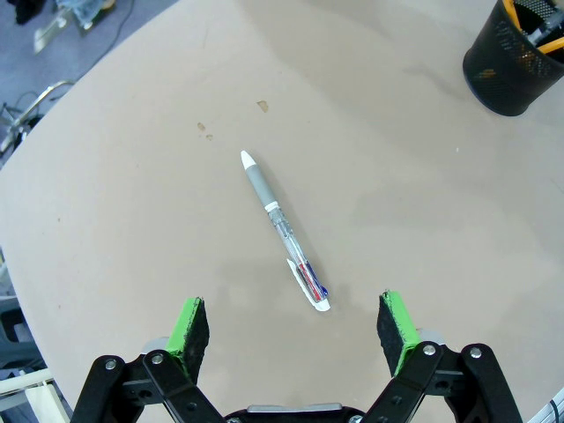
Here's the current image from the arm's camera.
the table located at <132, 175> z-depth: 27.5 cm
camera range to the white-grey pen located at <280, 230>: 24.2 cm
farther item, pixel <472, 320> vs pixel <48, 373>: Pixel <48, 373>
depth reading for the pen holder located at <514, 57>: 16.5 cm
